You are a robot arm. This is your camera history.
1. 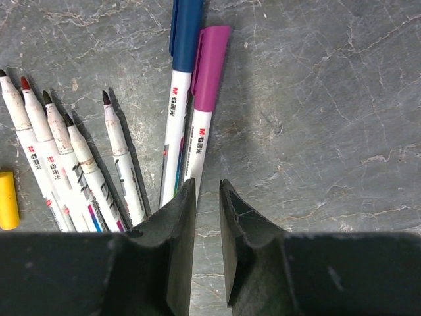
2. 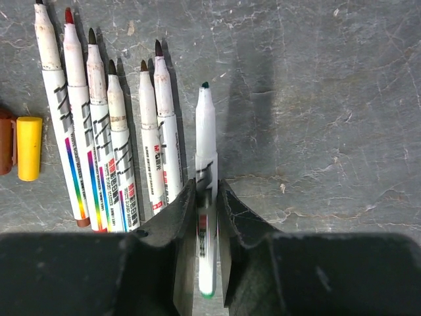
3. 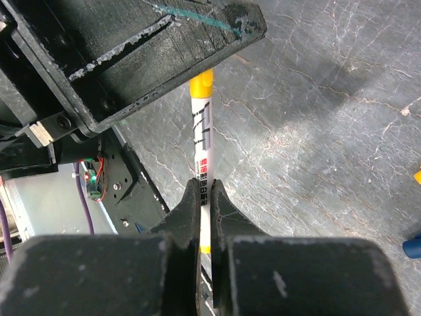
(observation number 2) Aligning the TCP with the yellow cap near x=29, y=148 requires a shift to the left.
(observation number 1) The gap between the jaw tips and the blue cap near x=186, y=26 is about 8.5 centimetres.
